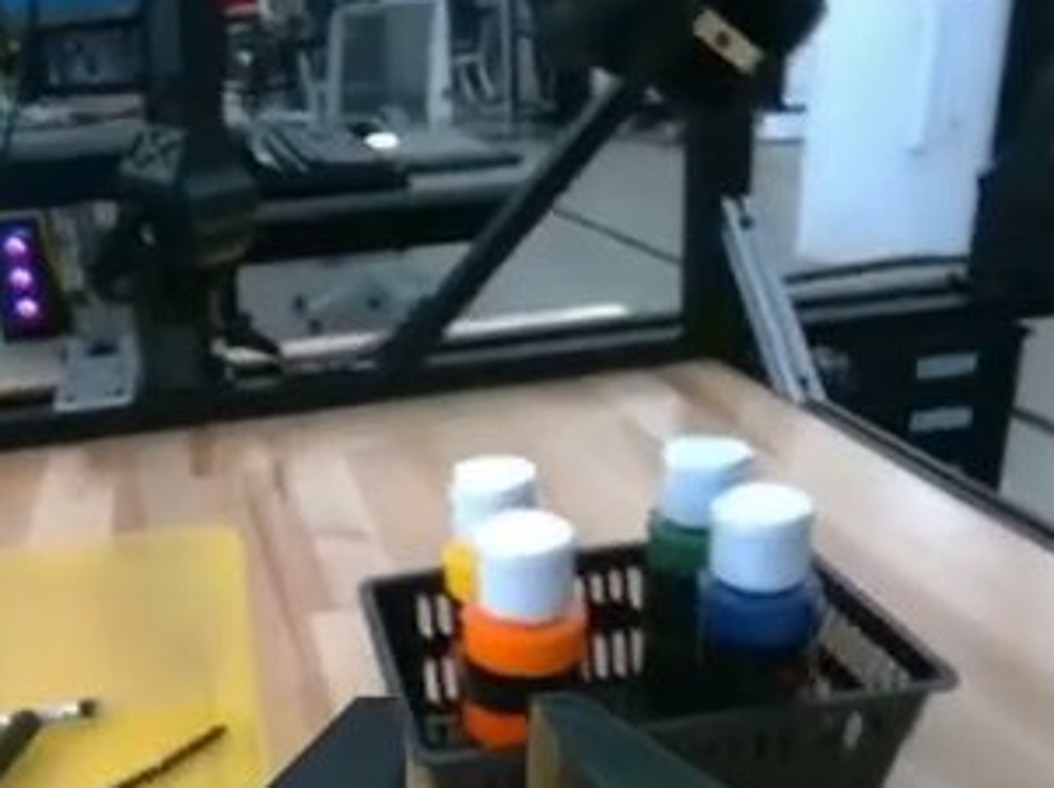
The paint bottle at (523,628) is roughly 3.4 cm across.
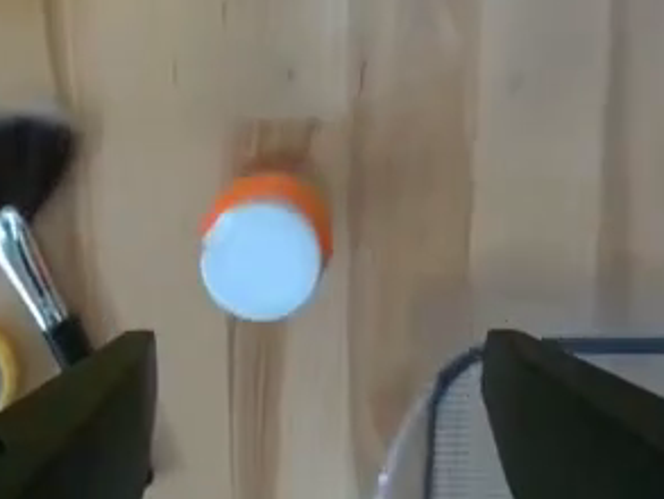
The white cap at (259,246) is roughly 2.6 cm across.
